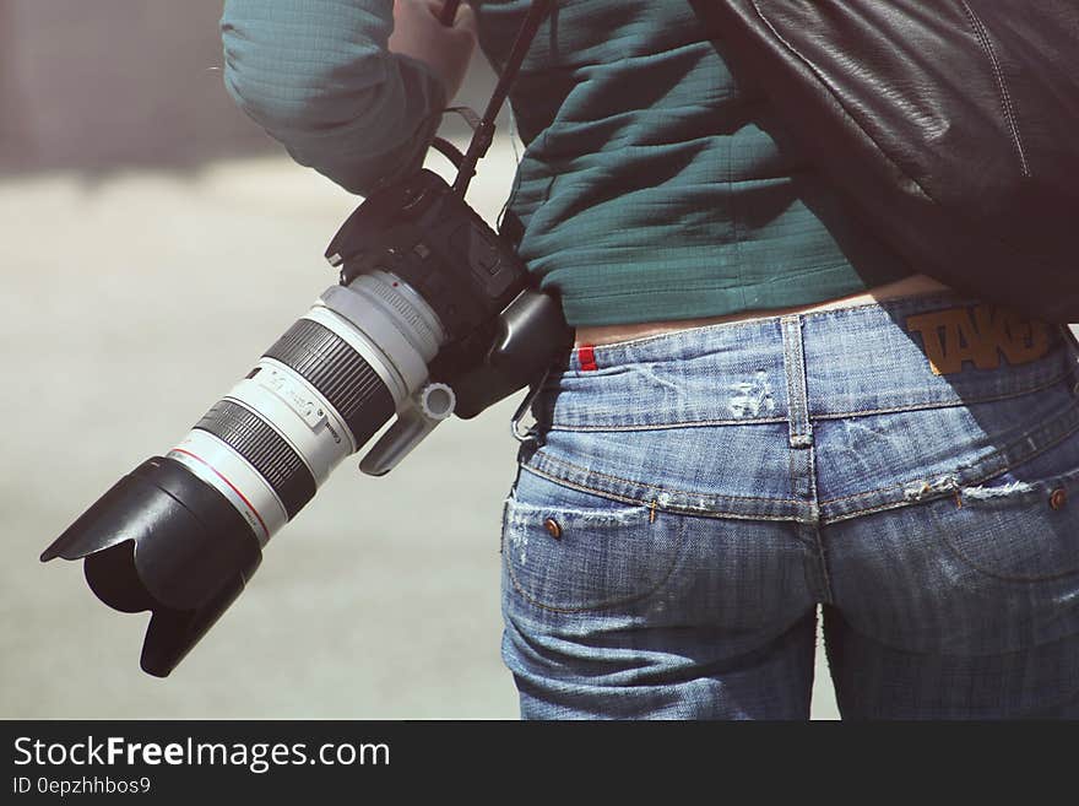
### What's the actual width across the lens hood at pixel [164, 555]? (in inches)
Probably around 4.2 in.

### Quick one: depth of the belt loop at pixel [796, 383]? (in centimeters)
128.6 cm or so.

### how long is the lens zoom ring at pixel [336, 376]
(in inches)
close to 3.4 in

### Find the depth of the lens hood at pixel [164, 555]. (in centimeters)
The lens hood at pixel [164, 555] sits about 136.9 cm away.

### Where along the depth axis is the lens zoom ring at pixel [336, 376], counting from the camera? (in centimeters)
It's roughly 141.2 cm from the lens.

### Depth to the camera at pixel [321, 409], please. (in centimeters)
Approximately 140.9 cm.

